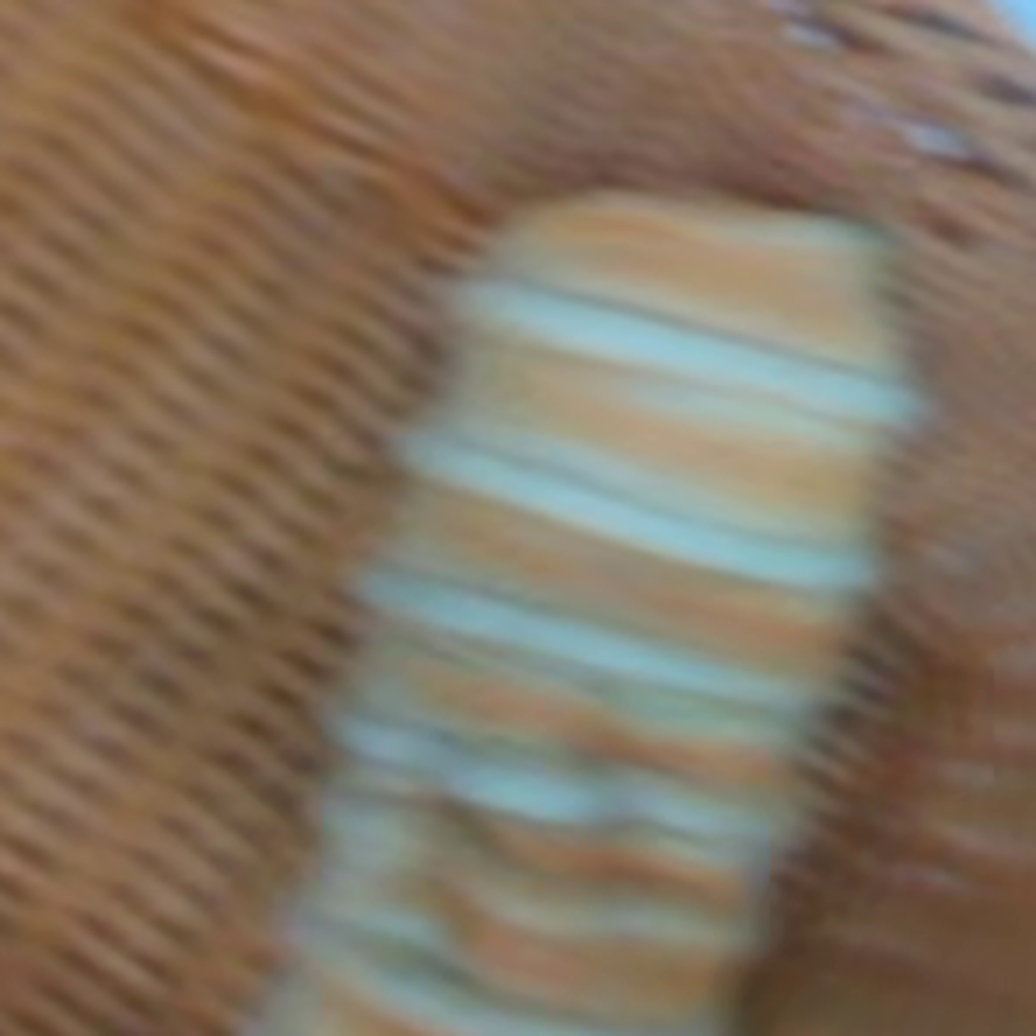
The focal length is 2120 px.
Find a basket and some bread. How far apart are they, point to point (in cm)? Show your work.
Basket: at (96, 96), depth ≈ 29.8 cm
Bread: at (617, 582), depth ≈ 25.6 cm
Offset across the image ≈ 10.1 cm
Depth offset = 29.8 - 25.6 = 4.2 cm
Distance = √(offset across the image² + depth offset²) = √(10.1² + 4.2²) = 10.9 cm
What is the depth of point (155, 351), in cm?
30.0
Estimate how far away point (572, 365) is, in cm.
25.4
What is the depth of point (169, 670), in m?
0.305
